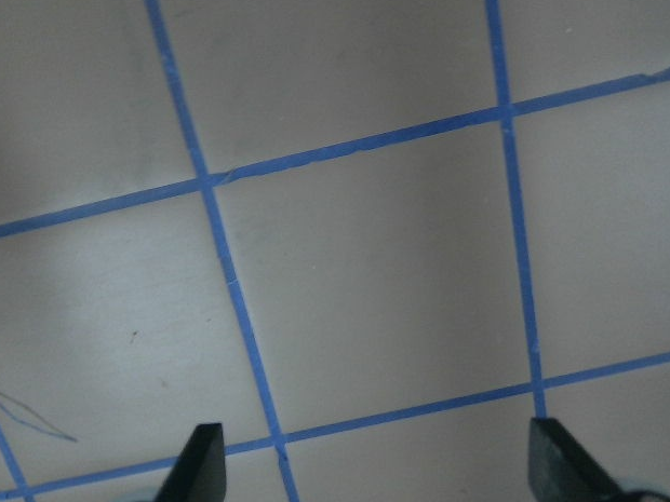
Prompt: what is distance of the spot at [552, 80] to the camera
Answer in a sentence.
Response: I'd estimate 14.9 inches.

Prompt: How far apart, point to point, are the spot at [165, 230] and the spot at [58, 366]? Answer in a sentence.
Response: The distance is about 6.3 inches.

Prompt: Kindly provide the distance between the spot at [42, 163] and the spot at [507, 26]. Tell me briefly.
Response: Roughly 14.4 inches.

Prompt: Tell me the distance from the viewpoint to the spot at [58, 366]. Tell me briefly.
Response: About 17.2 inches from the camera.

